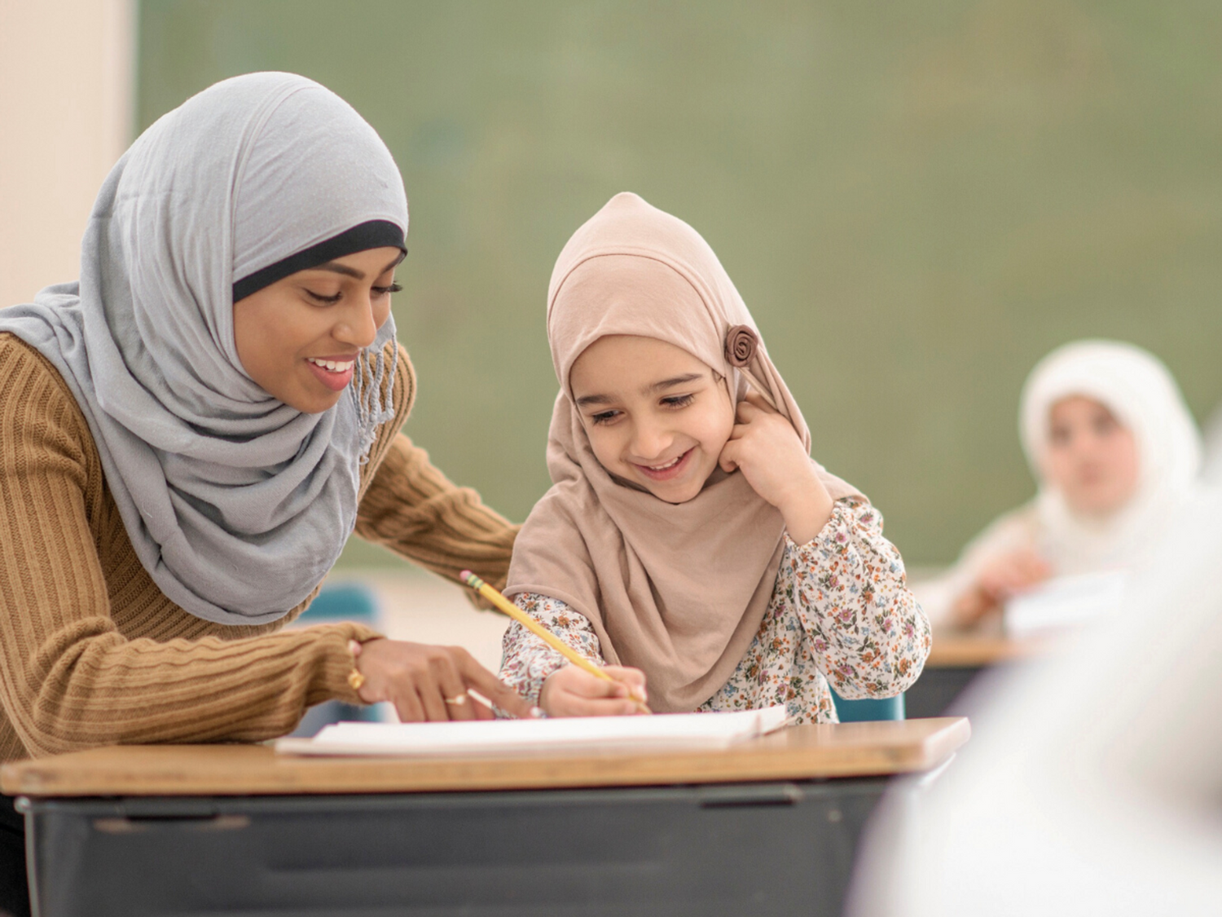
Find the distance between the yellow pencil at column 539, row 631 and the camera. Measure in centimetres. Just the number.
131
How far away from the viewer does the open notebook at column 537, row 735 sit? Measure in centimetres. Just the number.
115
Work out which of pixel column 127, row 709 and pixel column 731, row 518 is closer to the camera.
pixel column 127, row 709
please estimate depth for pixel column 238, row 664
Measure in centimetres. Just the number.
126
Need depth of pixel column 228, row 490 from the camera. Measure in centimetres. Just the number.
151
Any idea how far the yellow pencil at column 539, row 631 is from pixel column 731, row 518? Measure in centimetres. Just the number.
28
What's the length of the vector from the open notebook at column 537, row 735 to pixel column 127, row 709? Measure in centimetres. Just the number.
30
